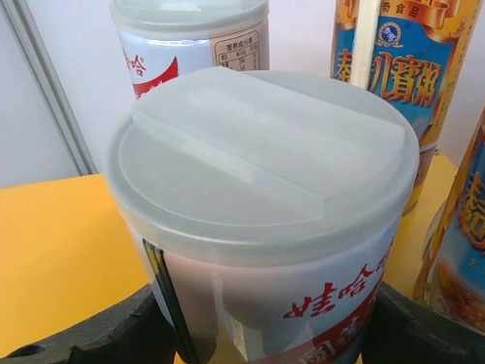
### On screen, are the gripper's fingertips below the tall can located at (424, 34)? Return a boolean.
true

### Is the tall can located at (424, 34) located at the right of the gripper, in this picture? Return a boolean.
true

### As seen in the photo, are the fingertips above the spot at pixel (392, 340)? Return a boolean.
true

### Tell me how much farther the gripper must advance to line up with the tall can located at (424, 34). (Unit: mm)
84

